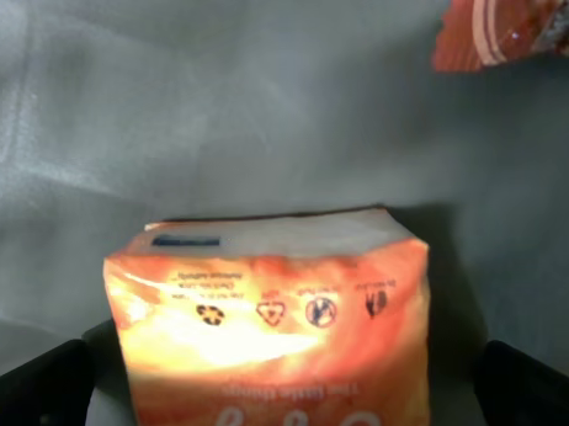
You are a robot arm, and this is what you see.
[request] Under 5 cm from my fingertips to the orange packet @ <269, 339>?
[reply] yes
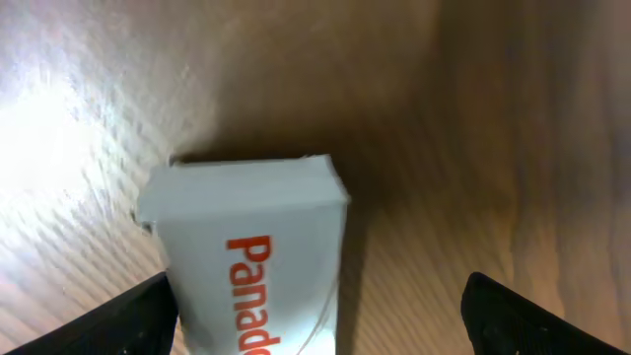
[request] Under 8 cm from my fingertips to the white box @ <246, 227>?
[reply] yes
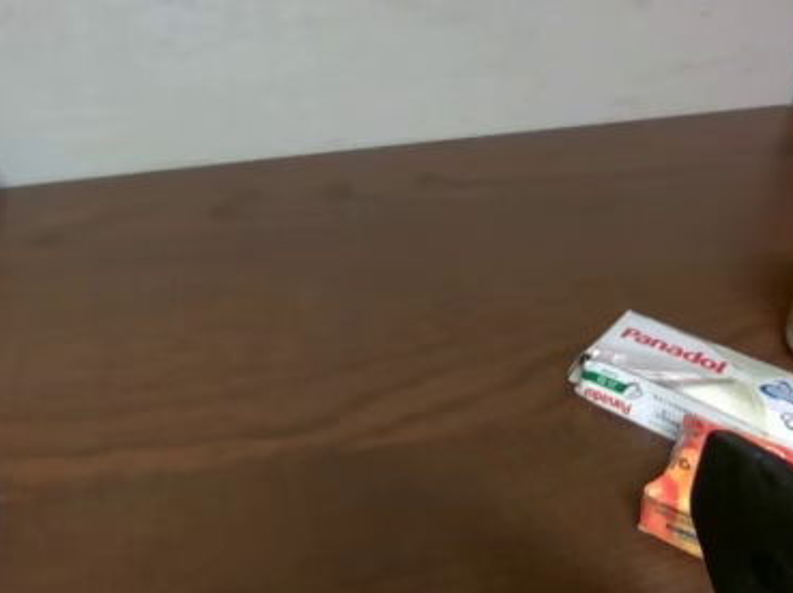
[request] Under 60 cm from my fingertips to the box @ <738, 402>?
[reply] yes
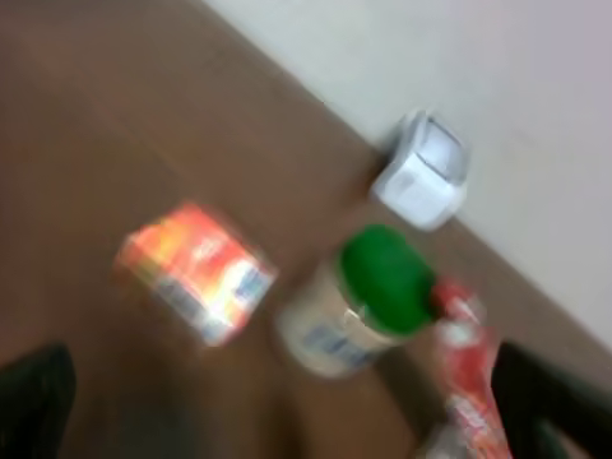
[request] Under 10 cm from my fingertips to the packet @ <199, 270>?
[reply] no
